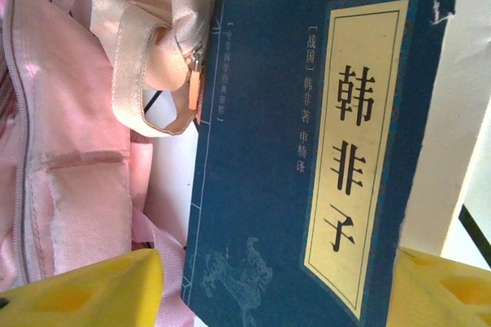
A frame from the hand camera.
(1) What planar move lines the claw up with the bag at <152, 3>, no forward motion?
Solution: left: 0.058 m, up: 0.064 m
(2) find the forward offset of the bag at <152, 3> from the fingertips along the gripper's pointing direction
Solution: roughly 0.113 m
